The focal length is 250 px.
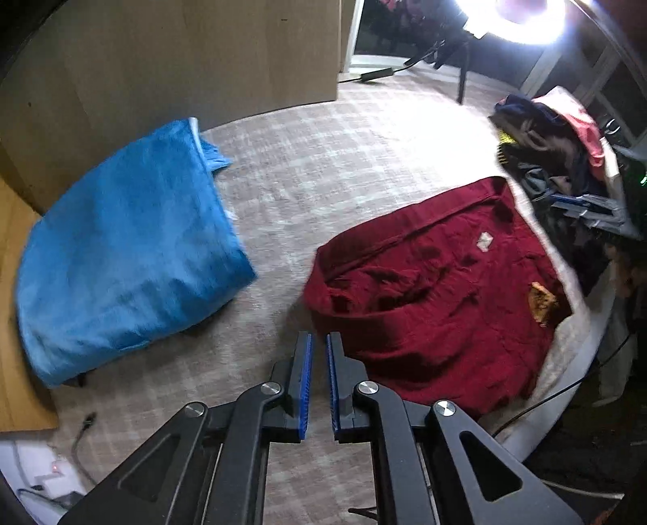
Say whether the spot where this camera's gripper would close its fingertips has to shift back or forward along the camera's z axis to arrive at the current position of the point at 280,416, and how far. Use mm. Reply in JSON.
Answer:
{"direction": "back", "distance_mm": 64}

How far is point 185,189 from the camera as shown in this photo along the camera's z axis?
0.666 ft

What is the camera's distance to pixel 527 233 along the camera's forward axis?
0.910ft

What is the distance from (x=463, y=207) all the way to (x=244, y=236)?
0.273 meters

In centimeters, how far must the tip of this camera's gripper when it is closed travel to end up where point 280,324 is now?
10.7

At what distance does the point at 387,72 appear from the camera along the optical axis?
1.215 feet

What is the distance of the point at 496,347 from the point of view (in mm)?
220

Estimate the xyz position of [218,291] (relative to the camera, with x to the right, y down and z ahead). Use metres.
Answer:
(-0.082, 0.017, 0.191)

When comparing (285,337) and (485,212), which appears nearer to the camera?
(285,337)

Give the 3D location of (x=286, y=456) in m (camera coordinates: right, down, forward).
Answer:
(-0.030, 0.176, 0.185)

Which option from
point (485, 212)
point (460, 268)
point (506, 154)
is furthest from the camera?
point (506, 154)

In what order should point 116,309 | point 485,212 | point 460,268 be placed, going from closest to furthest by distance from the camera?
point 116,309 → point 460,268 → point 485,212

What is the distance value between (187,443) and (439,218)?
0.302 metres

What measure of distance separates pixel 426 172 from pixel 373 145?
0.288ft

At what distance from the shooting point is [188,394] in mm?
197

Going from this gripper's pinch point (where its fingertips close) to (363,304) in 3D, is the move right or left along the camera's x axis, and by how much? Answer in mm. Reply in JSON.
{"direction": "right", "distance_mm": 41}

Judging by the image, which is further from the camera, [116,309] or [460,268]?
[460,268]

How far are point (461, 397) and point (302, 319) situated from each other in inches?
7.16

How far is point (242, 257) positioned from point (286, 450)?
18.2 cm

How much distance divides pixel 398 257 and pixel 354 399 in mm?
196

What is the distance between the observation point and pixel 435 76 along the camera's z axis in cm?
46.8

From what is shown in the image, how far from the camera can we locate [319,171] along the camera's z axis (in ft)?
0.975

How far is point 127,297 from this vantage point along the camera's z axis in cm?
17.0

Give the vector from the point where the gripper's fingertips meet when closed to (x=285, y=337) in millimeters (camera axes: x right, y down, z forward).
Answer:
(-31, 28, 95)

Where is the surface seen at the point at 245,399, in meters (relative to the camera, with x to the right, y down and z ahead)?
(-0.023, 0.040, 0.068)

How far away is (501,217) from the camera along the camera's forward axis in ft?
0.924

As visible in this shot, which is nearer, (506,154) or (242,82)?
(242,82)
